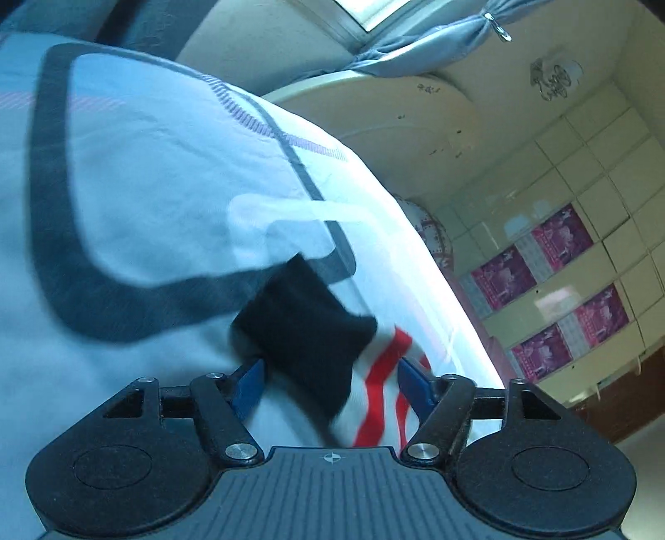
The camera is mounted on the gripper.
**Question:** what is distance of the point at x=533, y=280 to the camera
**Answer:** 221.0 centimetres.

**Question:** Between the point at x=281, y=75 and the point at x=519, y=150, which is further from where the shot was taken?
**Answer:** The point at x=519, y=150.

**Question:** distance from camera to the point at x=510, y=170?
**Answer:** 214.6 centimetres.

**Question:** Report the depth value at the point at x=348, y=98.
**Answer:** 72.9 centimetres.

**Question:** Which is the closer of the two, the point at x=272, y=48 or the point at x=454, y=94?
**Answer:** The point at x=272, y=48.

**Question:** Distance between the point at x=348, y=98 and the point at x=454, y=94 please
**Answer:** 50.8 centimetres.

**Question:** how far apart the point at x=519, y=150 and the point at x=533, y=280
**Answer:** 109.8 centimetres.

